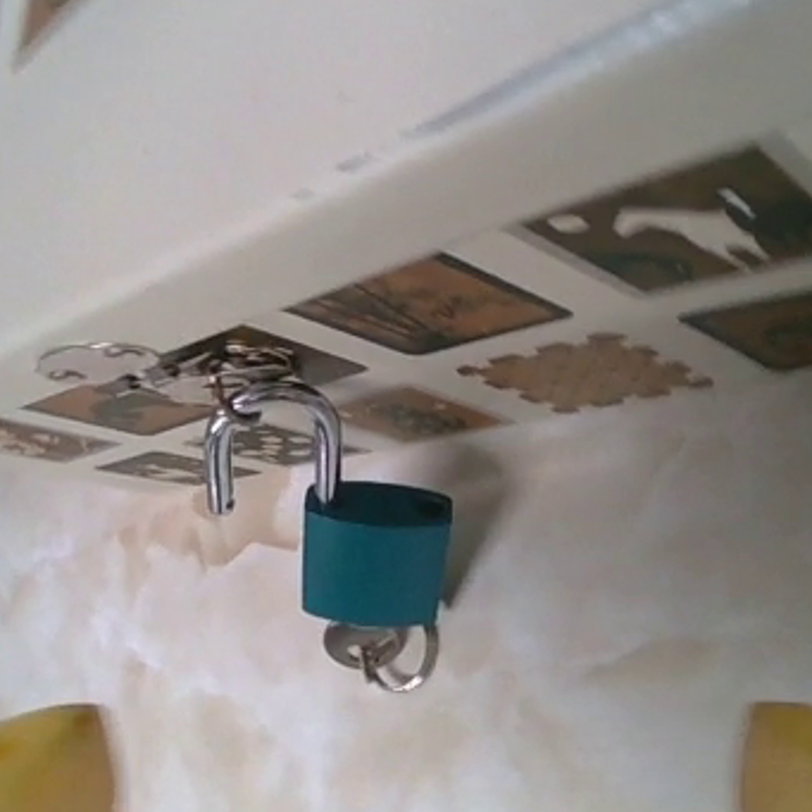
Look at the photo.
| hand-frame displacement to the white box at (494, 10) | Right by 0.2 inches, up by 2.7 inches, forward by 0.3 inches. |
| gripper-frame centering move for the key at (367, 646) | Left by 0.4 inches, down by 1.7 inches. |
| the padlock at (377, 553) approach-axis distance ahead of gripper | 2.3 inches. |
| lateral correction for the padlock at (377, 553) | Left by 0.3 inches. |
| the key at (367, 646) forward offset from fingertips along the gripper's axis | 2.7 inches. |
